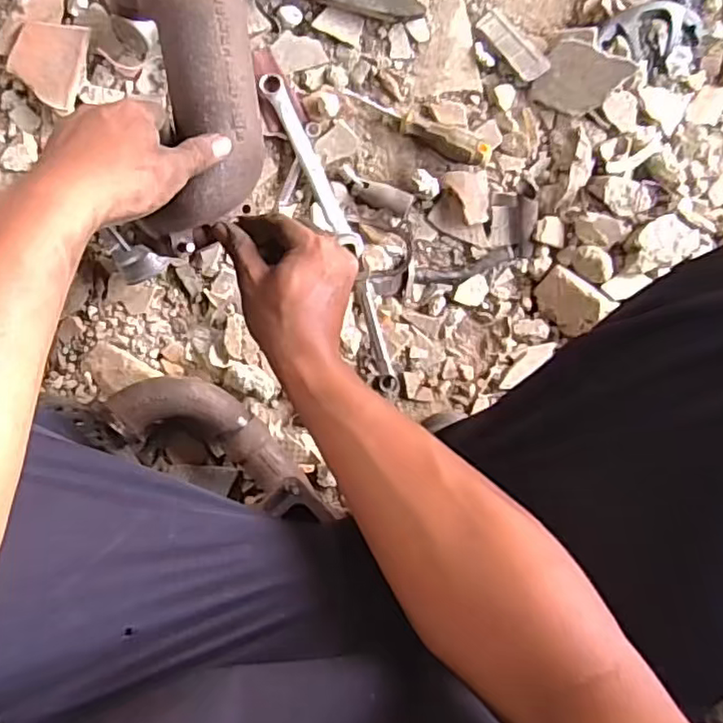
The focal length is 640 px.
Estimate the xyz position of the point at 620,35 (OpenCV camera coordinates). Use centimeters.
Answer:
(26.1, -33.8, 69.0)

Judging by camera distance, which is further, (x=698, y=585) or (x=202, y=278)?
(x=202, y=278)

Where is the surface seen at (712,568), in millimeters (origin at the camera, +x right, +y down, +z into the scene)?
(188, 112, 386)

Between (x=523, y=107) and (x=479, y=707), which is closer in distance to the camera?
(x=479, y=707)

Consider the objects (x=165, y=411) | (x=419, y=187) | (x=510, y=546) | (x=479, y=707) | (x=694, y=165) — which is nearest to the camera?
(x=479, y=707)

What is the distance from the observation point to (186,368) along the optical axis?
67.2 cm

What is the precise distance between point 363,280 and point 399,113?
0.588 feet

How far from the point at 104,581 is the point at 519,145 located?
0.598 m

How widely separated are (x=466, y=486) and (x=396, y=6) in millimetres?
512

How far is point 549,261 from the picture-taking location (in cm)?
73.8

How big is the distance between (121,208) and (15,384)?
0.396 feet

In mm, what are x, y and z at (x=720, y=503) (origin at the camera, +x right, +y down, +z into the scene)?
(189, 75, 378)

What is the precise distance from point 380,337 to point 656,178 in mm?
345

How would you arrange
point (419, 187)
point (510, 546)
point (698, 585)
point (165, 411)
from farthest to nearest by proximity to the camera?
point (419, 187) > point (165, 411) > point (698, 585) > point (510, 546)

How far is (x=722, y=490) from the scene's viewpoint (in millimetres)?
376

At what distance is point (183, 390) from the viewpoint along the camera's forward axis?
61.8 cm

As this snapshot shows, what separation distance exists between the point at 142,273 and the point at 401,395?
0.310 m

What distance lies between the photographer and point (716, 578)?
386 mm

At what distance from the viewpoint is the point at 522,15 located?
70.0 centimetres

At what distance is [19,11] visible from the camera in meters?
0.590

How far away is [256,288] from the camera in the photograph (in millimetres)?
454

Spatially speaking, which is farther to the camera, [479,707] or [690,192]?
[690,192]

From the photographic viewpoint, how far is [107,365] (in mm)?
652
